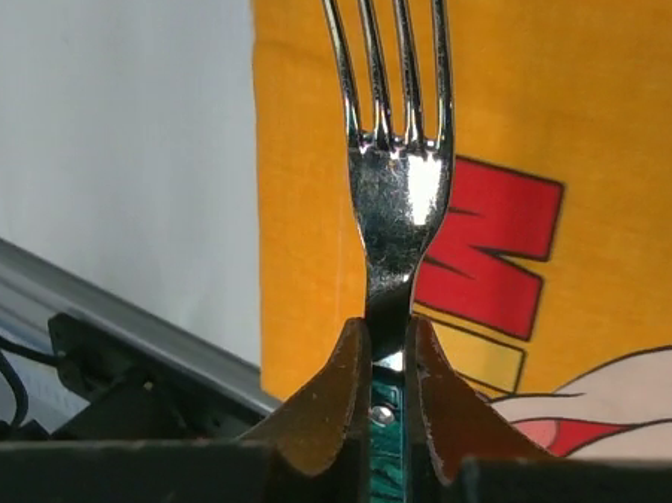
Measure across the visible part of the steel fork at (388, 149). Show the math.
Physical size ≈ 2.2 cm
Opposite edges: (349, 156), (453, 140)
Size in the image = √((453 − 349)² + (156 − 140)²) = 105 px
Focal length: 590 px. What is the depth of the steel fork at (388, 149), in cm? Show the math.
Depth = focal length × physical size ÷ size in the image = 590 × 2.2 ÷ 105 = 12.4 cm
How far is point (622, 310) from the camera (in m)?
0.225
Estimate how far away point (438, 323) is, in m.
0.268
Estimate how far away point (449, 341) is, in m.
0.270
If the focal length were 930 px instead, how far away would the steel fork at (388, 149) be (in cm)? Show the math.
Depth = focal length × physical size ÷ size in the image = 930 × 2.2 ÷ 105 = 19.5 cm
